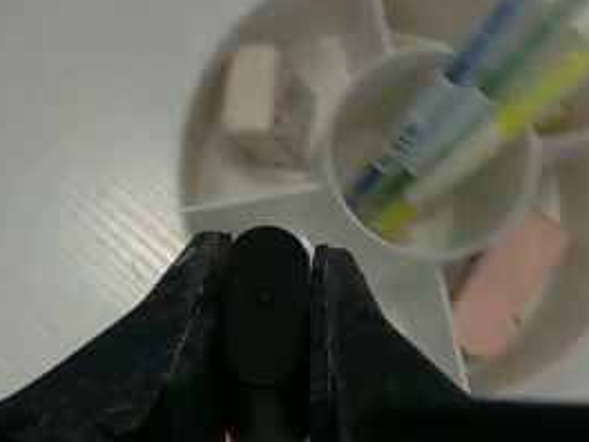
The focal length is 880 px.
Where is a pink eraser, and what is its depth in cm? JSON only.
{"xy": [500, 286], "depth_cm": 29.4}
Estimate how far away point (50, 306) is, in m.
0.35
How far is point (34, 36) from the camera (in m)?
0.37
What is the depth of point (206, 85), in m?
0.28
